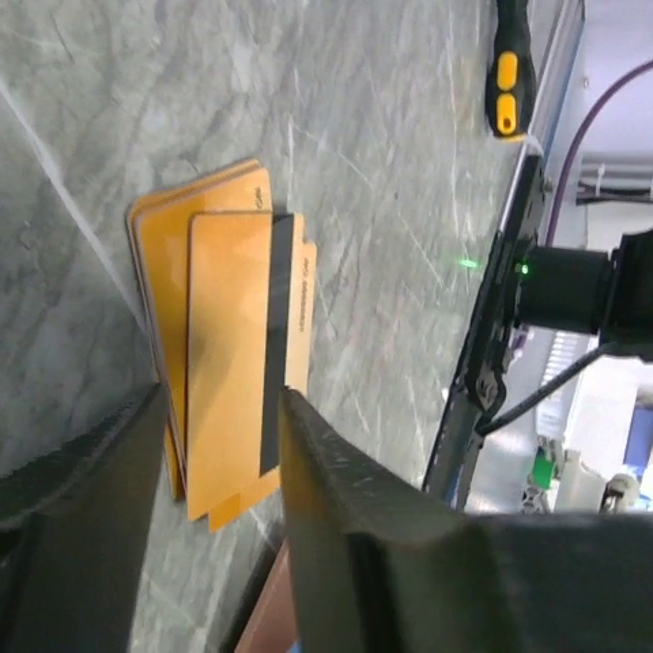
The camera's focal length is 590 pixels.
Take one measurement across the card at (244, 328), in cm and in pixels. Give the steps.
Real size ≈ 8.7 cm
Endpoints: (241, 491), (247, 213)
Size in the image = √((247 − 241)² + (491 − 213)²) = 278 px
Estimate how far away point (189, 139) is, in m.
0.148
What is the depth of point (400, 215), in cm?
26.9
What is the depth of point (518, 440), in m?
0.689
